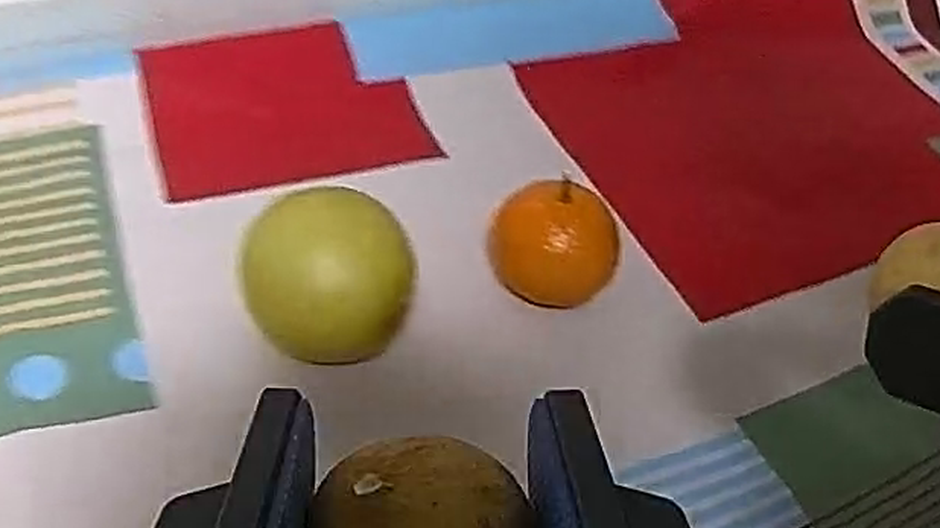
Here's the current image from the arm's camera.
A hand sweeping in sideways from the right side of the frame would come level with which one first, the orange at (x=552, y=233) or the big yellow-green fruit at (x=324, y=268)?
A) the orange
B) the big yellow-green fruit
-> A
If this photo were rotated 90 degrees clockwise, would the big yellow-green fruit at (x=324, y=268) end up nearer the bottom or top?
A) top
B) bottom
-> A
